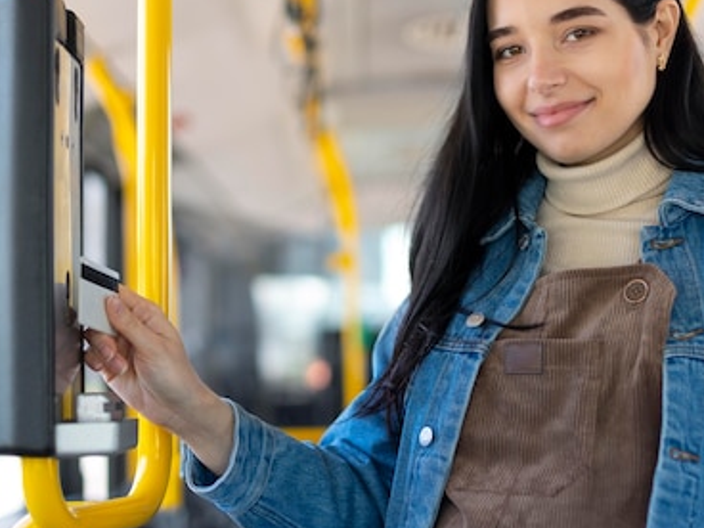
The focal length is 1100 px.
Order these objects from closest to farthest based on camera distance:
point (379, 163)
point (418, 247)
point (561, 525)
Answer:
point (561, 525) → point (418, 247) → point (379, 163)

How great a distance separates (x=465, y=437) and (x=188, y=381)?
1.16 feet

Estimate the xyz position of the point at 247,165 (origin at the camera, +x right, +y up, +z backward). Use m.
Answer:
(-0.71, 0.67, -7.48)

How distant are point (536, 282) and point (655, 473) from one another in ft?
0.97

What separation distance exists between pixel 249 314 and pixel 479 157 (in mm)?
10772

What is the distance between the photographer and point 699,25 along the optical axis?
12.6 feet

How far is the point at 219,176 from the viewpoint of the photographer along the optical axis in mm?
7560

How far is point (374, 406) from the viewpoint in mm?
1538

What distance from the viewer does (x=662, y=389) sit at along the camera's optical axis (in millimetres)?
1261

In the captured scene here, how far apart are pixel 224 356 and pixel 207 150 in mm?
4604

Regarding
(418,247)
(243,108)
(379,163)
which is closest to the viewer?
(418,247)

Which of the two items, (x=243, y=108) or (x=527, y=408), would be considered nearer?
(x=527, y=408)

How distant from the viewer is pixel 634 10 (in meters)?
1.40

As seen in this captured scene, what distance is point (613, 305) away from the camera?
132cm

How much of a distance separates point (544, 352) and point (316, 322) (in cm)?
1192

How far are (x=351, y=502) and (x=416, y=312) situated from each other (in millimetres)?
277

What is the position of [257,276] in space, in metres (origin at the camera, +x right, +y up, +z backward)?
(-1.08, -0.14, -12.60)

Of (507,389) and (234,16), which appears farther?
(234,16)

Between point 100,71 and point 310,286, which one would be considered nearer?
point 100,71

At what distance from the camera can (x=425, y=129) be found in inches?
289

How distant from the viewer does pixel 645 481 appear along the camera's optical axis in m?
1.26

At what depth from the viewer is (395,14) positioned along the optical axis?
4.81 meters

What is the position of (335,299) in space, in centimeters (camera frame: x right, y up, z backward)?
(-19, -42, -1310)
